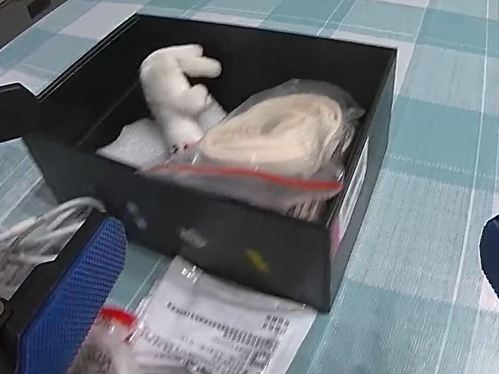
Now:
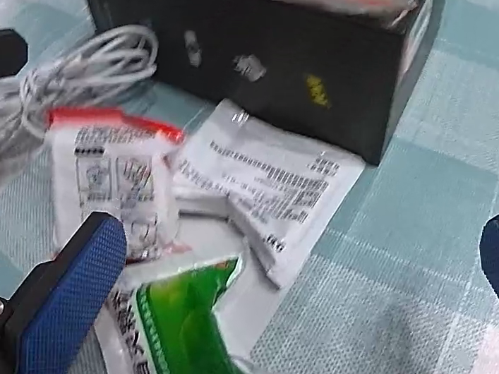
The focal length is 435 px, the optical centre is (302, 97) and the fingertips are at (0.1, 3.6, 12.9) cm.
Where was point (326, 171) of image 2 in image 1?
[277, 329]
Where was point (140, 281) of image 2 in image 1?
out of view
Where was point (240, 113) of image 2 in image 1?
[192, 269]
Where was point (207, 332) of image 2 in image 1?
out of view
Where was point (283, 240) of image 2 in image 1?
out of view
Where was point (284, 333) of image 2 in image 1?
out of view
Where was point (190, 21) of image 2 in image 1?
[130, 194]
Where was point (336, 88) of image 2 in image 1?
[276, 257]
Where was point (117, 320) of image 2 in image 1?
out of view
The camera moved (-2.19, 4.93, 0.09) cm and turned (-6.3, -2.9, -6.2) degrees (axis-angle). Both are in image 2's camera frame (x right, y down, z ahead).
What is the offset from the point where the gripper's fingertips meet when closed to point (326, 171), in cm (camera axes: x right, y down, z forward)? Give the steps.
Same point in image 1: (277, 329)
Lens distortion: too large to triangulate
Estimated depth: about 17.9 cm
Right of the camera = (x - centre x) * depth / focal length = (326 - 302) * 17.9 / 435 = 1.0 cm
Down from the camera = (y - centre y) * depth / focal length = (171 - 97) * 17.9 / 435 = 3.0 cm
Offset = (right, down, depth) - fingertips = (1.0, 3.0, 17.9) - (0.1, 3.6, 12.9) = (0.9, -0.6, 5.0) cm
If I closed now, would that point be between the fingertips? no
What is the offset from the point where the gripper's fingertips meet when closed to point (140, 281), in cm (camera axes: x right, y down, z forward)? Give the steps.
Same point in image 1: out of view, so can't triangulate
Estimated depth: about 14.1 cm
Right of the camera: about -5.9 cm
Down from the camera: about 6.7 cm
Offset = (right, down, depth) - fingertips = (-5.9, 6.7, 14.1) - (0.1, 3.6, 12.9) = (-6.0, 3.1, 1.2) cm
If I closed now, would that point be between the fingertips? no
